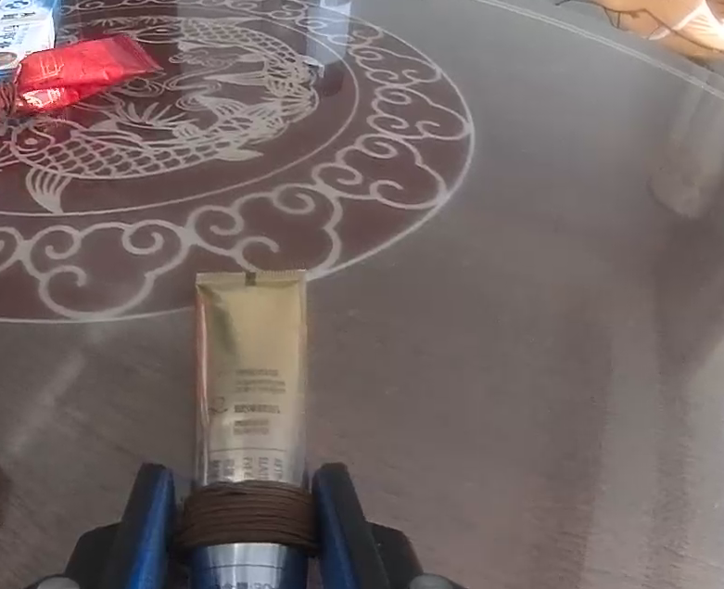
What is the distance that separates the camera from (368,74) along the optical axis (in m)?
0.279

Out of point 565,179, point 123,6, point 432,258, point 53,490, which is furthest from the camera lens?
point 123,6

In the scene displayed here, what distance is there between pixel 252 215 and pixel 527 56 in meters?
0.250

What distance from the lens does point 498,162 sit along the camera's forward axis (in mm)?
237

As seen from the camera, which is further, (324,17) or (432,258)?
(324,17)

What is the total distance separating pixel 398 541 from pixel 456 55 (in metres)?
0.298

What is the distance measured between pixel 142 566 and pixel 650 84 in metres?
0.431

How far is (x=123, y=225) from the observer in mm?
176

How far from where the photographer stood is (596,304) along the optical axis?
0.605ft

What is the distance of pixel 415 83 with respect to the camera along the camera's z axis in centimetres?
27.8

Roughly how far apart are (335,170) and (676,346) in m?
0.140

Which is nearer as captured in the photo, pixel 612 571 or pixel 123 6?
pixel 612 571

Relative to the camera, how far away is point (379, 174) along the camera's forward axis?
8.44 inches

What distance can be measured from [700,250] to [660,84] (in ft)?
0.716

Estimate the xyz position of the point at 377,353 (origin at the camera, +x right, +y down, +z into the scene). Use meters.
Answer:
(0.004, 0.016, 0.155)

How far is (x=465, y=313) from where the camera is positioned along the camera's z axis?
171 millimetres

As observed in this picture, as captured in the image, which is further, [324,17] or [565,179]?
[324,17]

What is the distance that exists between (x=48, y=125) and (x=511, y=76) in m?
0.249

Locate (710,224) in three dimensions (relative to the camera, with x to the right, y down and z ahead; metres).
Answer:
(0.173, -0.036, 0.240)

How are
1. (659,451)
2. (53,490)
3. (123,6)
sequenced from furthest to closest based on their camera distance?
(123,6) > (659,451) > (53,490)

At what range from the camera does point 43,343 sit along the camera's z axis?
0.139 meters

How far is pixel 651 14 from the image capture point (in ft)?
4.713

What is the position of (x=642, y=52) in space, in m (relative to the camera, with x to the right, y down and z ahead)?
(0.256, -0.210, 0.425)
